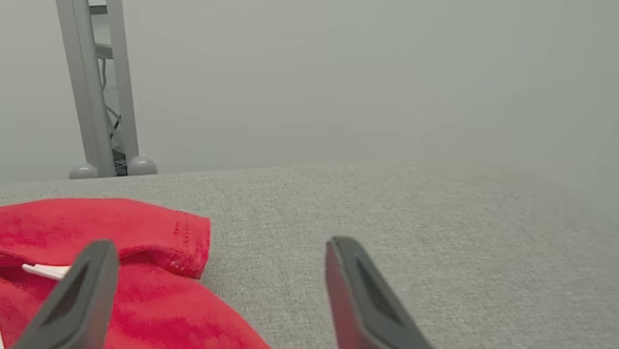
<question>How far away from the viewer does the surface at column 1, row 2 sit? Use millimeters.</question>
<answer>I'd say 534 millimeters.</answer>
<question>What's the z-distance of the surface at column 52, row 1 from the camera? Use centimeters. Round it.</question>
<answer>Roughly 55 centimeters from the viewpoint.</answer>
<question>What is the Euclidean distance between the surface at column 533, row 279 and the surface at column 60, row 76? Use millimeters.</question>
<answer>Best guess: 536 millimeters.</answer>
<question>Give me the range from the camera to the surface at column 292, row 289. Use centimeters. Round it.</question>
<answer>The camera is 26 centimeters from the surface at column 292, row 289.</answer>
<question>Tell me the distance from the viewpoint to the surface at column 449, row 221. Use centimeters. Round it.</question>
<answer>34 centimeters or so.</answer>
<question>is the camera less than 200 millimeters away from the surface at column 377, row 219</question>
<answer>no</answer>
